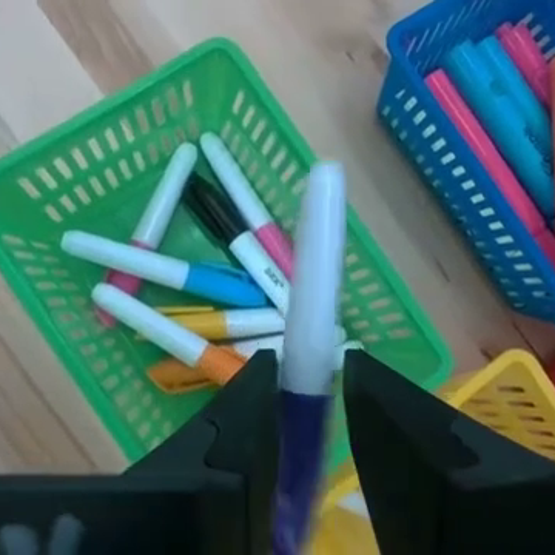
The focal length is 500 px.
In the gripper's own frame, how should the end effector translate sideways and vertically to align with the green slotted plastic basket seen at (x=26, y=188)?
left 0.097 metres; up 0.022 metres
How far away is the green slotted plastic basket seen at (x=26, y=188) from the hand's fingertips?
about 0.133 metres
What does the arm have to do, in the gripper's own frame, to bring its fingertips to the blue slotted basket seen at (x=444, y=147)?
right 0.066 metres; up 0.034 metres; forward 0.121 metres
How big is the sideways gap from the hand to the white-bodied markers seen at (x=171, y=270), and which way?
left 0.048 metres
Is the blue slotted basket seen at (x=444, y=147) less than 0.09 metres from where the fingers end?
no
